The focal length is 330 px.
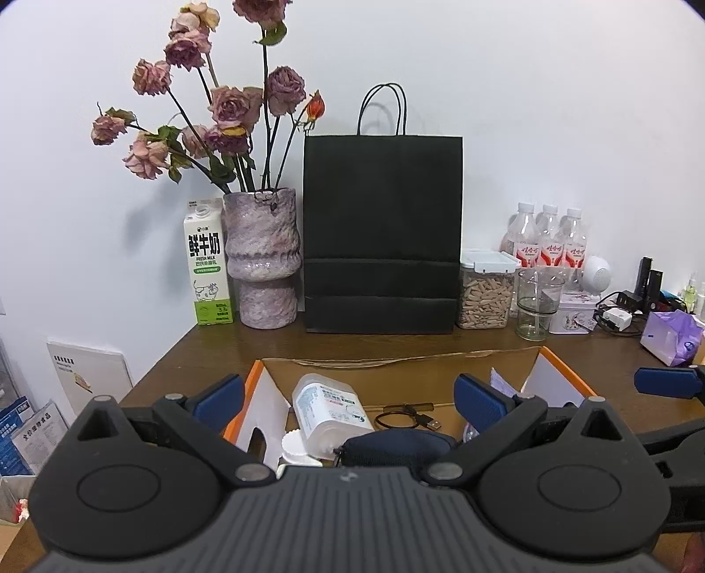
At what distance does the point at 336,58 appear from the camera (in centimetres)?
52.6

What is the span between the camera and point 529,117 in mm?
535

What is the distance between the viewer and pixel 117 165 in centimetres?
61.1

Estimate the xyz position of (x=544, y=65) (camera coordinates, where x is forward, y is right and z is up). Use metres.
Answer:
(0.486, 0.418, 0.493)

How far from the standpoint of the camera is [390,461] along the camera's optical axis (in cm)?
18.6

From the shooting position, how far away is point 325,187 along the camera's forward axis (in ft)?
1.678

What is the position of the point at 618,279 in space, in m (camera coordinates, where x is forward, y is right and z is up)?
(0.630, 0.683, 0.040)

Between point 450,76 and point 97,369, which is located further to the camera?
point 97,369

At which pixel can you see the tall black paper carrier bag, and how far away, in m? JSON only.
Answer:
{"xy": [384, 234], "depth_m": 0.527}

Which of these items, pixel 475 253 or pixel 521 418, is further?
pixel 475 253

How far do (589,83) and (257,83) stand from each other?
2.431 feet

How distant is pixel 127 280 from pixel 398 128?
0.731 metres

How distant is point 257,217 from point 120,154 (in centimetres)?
47.1

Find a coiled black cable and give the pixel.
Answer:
(408,419)

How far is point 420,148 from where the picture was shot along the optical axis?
478mm

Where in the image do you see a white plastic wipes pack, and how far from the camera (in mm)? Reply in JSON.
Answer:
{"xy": [331, 412], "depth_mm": 283}

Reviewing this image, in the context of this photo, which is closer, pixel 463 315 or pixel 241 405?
pixel 241 405

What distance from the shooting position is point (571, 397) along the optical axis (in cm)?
28.1

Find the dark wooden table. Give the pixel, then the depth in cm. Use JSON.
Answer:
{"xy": [212, 353], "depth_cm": 50.7}

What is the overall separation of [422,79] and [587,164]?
0.410m

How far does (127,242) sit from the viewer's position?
674 mm

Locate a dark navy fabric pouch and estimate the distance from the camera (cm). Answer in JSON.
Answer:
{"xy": [397, 445], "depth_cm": 19.3}
